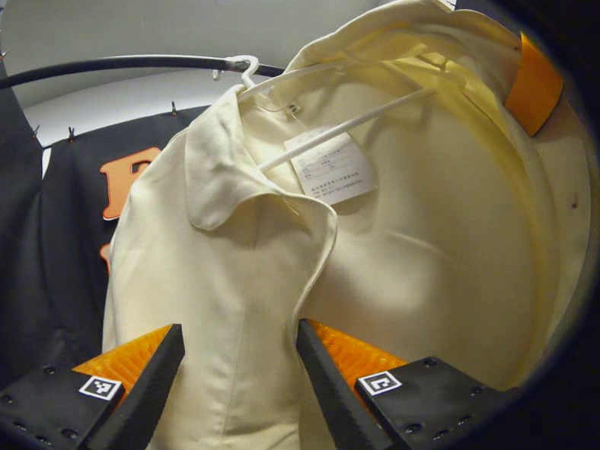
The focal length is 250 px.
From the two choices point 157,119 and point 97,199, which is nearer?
point 97,199

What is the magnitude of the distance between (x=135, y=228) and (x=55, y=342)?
868 mm

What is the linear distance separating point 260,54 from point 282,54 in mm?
202

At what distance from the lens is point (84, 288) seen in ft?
1.93

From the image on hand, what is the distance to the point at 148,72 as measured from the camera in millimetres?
1201

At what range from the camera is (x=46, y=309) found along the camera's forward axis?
446mm

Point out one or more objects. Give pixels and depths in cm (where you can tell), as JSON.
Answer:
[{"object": "rail", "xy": [91, 66], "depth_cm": 12.8}, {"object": "cream jacket", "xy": [360, 240]}]

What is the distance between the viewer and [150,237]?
159mm

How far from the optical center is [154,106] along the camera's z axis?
3.683 ft

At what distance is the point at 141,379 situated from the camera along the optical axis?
0.217 ft

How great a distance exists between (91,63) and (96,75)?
177.1 centimetres

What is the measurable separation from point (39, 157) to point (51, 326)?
0.90m

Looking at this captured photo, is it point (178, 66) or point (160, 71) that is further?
point (160, 71)

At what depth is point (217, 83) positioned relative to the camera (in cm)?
140.0

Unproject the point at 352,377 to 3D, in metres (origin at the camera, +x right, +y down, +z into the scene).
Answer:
(0.028, 0.074, 0.086)

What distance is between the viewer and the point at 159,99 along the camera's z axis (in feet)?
3.82

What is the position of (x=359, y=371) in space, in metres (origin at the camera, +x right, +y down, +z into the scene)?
(0.032, 0.074, 0.090)

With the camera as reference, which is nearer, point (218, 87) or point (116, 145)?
point (116, 145)
